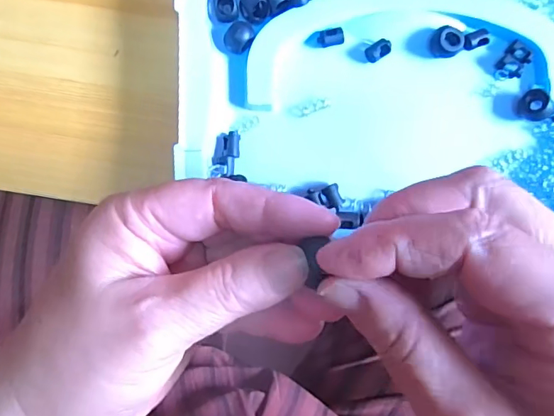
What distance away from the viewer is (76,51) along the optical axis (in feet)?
0.913

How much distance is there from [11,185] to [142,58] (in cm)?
10.5

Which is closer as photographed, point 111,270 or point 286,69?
point 111,270

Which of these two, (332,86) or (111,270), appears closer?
(111,270)

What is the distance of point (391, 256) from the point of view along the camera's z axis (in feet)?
0.462

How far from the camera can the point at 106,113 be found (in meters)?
0.273

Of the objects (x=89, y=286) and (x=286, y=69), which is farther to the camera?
(x=286, y=69)

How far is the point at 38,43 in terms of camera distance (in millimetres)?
278

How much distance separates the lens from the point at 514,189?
0.152 meters

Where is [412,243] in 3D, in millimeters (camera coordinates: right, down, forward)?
(38, 10, 139)

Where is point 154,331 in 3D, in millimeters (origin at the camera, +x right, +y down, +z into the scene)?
(-39, 39, 152)

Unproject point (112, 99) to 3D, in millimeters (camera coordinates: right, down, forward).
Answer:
(-97, -64, 275)

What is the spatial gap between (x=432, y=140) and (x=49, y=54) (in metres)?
0.234

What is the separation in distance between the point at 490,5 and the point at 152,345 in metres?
0.270

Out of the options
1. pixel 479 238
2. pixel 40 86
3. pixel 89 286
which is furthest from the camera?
pixel 40 86

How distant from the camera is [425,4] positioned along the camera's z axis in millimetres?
285

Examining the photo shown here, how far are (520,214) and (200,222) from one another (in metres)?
0.103

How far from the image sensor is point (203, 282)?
0.162 m

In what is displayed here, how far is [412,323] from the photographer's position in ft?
0.485

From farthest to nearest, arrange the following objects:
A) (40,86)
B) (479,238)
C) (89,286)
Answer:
(40,86), (89,286), (479,238)

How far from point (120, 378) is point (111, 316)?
19 mm

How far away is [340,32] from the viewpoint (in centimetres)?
27.7

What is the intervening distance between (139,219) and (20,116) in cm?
14.9
